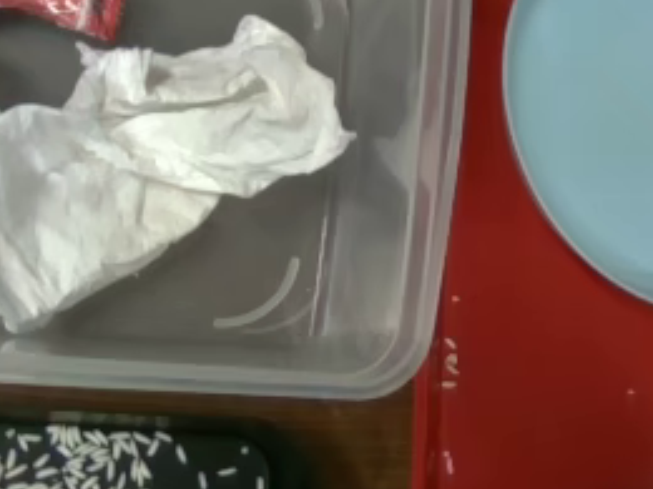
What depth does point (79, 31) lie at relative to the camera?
0.959 feet

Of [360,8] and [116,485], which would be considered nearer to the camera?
[116,485]

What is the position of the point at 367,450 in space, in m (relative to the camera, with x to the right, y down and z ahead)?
(0.016, 0.078, 0.306)

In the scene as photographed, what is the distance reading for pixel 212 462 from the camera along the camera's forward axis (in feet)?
0.960

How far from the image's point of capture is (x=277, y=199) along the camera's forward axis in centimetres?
30.4

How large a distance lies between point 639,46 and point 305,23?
5.83 inches

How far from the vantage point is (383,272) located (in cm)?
29.9

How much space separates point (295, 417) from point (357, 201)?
0.272 ft

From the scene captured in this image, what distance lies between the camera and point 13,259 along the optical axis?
25.8 cm

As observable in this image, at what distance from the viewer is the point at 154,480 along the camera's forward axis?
0.288m

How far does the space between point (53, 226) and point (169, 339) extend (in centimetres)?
5.5

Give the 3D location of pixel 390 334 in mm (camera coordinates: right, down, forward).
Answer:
(17, 23, 211)

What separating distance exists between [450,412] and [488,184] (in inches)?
3.66

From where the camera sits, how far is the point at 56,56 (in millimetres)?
295

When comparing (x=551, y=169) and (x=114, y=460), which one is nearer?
(x=114, y=460)

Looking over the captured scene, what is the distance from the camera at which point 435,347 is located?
0.314 metres

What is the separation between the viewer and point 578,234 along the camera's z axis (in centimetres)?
32.2

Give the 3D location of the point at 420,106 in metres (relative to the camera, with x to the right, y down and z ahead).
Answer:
(0.026, -0.038, 0.222)

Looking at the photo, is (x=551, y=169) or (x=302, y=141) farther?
(x=551, y=169)

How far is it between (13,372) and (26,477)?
0.106 m

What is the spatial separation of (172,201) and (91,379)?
0.333ft
